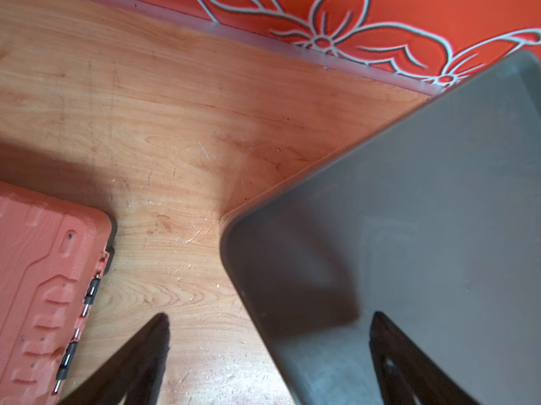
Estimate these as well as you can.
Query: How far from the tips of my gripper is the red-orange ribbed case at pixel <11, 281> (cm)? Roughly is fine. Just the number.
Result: 24
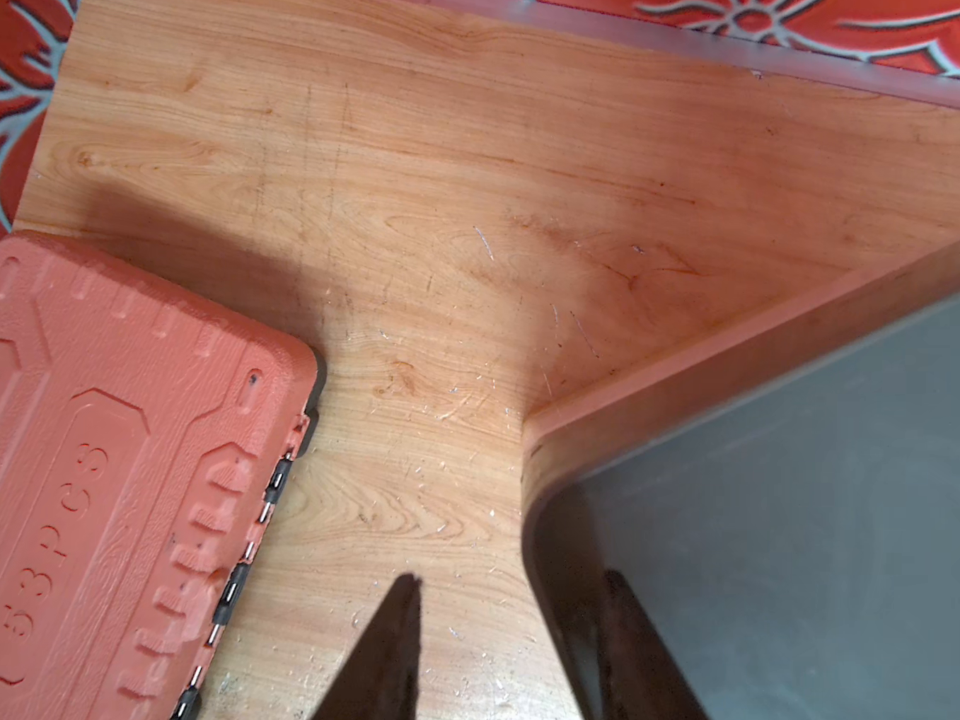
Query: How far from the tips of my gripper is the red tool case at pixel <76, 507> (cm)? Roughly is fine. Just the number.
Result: 28
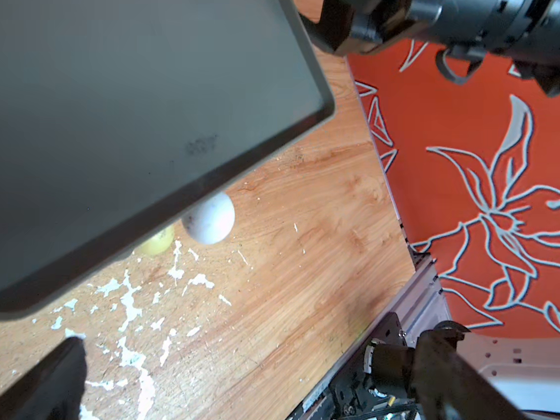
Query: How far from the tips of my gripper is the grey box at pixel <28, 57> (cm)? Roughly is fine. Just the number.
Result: 11
